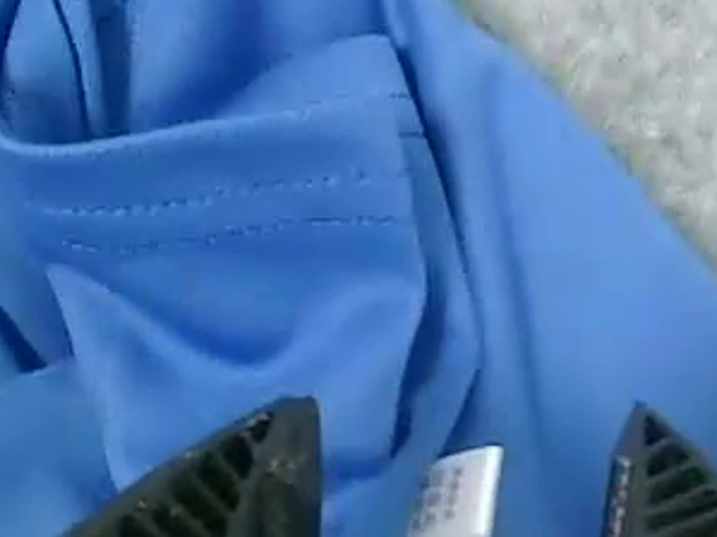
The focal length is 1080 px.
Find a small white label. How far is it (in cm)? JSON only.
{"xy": [447, 507], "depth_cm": 17.6}
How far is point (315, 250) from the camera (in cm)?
16.4
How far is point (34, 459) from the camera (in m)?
0.16
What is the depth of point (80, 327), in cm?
16.1
